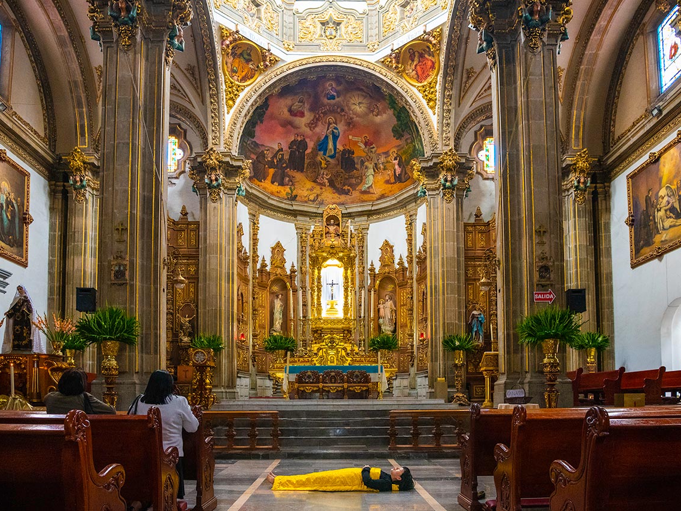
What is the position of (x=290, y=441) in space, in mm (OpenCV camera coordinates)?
(-1000, 3680, 15065)

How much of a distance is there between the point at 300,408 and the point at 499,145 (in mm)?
7208

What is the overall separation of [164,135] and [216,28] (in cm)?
1129

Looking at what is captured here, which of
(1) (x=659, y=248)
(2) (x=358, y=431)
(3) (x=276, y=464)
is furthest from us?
(1) (x=659, y=248)

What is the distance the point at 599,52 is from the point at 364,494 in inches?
699

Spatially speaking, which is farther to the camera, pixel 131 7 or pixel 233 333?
pixel 233 333

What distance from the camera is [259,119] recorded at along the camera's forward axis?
29.0 metres

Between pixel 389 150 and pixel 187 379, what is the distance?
12384 millimetres

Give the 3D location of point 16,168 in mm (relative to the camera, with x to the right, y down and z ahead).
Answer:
(-8772, -2361, 20546)

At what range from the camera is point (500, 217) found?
14.6 m

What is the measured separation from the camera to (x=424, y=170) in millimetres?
26063

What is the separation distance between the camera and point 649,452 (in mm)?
4432

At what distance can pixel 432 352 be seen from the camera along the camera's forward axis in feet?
81.9

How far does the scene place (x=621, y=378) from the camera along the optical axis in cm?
1555

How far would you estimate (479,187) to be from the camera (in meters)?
29.3

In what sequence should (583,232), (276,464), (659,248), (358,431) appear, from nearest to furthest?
(276,464) → (358,431) → (659,248) → (583,232)

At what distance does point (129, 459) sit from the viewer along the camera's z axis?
6.21m

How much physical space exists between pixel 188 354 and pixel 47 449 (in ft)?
69.2

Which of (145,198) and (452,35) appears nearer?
(145,198)

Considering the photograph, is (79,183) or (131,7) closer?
(131,7)

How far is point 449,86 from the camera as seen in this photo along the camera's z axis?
2583 centimetres

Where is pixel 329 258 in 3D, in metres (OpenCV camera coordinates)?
(-0.45, 0.12, 30.67)

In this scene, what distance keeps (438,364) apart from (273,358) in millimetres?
7496
